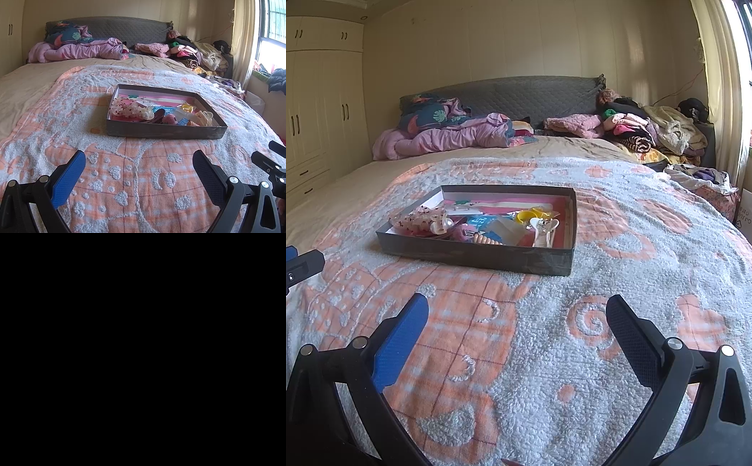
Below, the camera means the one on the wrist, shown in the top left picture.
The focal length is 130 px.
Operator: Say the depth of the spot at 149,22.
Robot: About 174.2 cm from the camera.
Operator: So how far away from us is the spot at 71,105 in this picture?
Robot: Roughly 35.2 cm.
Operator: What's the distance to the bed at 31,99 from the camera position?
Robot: I'd say 36.1 cm.
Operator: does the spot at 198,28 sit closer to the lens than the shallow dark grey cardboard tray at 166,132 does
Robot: no
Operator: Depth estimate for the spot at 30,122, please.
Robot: Looks like 26.1 cm.
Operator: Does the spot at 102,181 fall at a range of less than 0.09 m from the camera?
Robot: no
